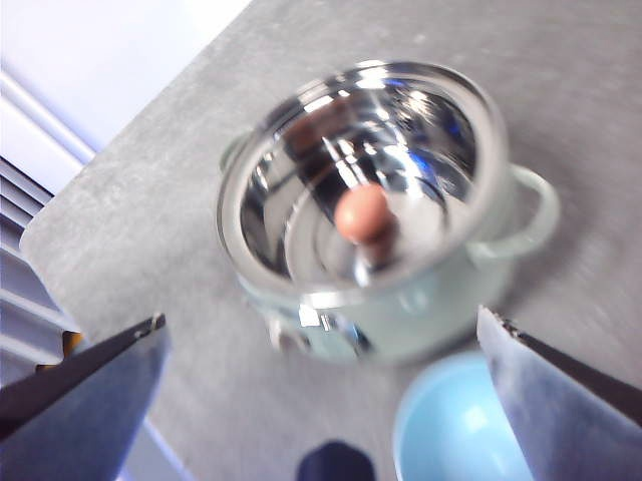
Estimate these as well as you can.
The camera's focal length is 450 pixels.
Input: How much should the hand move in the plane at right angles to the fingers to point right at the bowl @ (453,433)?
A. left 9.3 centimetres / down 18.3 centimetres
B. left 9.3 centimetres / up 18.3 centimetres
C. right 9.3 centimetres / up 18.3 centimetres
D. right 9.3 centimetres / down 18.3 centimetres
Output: D
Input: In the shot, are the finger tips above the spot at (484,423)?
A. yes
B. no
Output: A
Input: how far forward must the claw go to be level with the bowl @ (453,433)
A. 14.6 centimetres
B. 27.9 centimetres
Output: A
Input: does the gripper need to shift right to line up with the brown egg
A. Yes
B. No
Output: A
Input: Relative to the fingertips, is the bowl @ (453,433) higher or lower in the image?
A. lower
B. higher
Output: A
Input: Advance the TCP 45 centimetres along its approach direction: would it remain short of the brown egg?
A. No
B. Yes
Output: A
